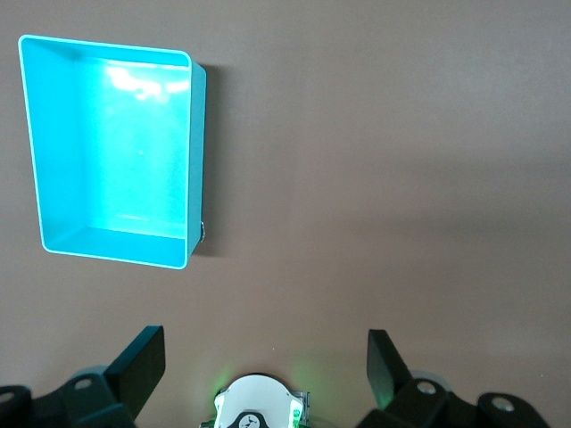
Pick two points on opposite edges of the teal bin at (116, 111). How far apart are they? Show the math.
Real span ≈ 25.6 cm
Edge pixels: (31, 149), (203, 154)
Span in pixels = √((203 − 31)² + (154 − 149)²) = 172 px
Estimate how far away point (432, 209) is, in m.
0.599
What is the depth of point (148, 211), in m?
0.634
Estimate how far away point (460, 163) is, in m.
0.573
